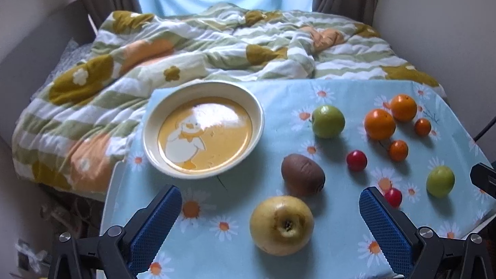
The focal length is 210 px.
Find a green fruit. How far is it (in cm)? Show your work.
Location: (327, 119)
Edge pixels: (328, 105), (328, 138)
Size in pixels = 138 - 105 = 33 px
Physical size ~ 5.1 cm
Depth = focal length * physical size / size in pixels = 210 * 5.1 / 33 = 32.5 cm
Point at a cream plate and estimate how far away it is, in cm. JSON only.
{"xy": [207, 126], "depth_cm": 34.1}
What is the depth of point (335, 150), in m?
0.33
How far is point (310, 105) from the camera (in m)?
0.39
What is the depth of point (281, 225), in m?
0.20
